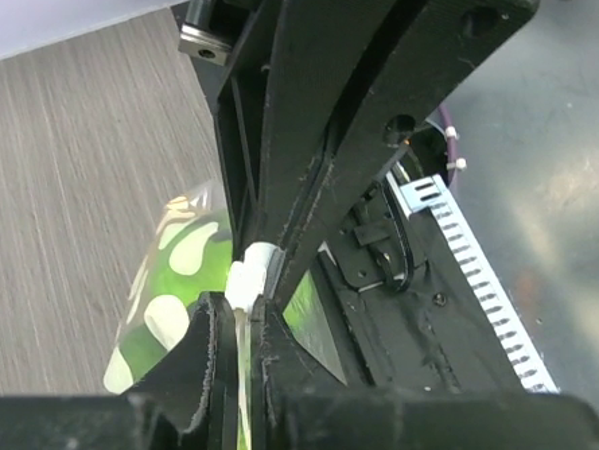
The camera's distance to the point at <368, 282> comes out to 0.43 metres.
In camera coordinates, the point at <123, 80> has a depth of 0.52 metres.
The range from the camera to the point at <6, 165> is 0.48 metres.
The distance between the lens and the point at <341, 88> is 0.13 metres.
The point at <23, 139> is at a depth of 0.49 metres.
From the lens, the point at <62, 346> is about 0.41 metres away.
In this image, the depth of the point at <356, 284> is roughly 0.43 metres.
